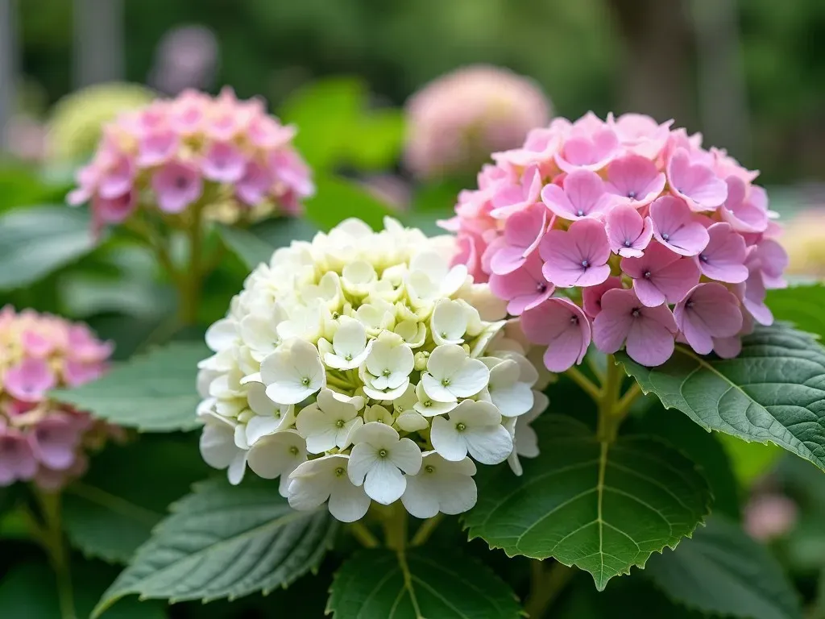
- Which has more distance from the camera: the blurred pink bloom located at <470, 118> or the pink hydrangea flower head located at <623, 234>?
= blurred pink bloom
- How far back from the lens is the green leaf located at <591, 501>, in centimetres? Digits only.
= 56.7
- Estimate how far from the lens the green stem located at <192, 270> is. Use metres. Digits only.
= 0.810
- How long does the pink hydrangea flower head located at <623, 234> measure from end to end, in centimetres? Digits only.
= 15.5
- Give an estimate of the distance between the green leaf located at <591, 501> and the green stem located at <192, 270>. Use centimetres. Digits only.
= 35.5
